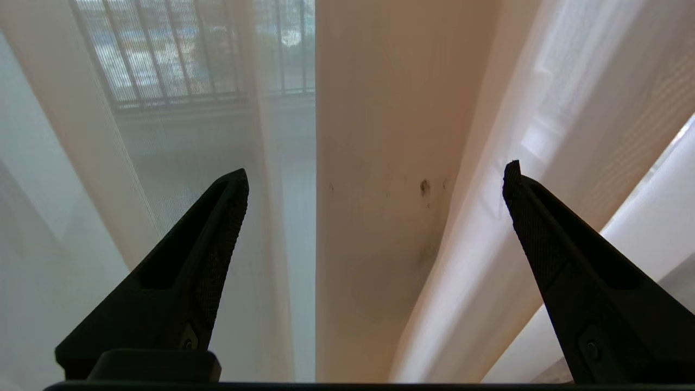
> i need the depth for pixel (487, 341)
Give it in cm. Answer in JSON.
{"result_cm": 39.2}
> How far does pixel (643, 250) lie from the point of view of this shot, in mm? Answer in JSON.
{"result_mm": 556}
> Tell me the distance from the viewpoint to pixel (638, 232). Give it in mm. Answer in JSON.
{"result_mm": 557}
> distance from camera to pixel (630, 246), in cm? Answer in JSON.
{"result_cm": 57.1}
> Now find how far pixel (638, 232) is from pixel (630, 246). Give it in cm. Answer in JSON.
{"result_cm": 2.7}
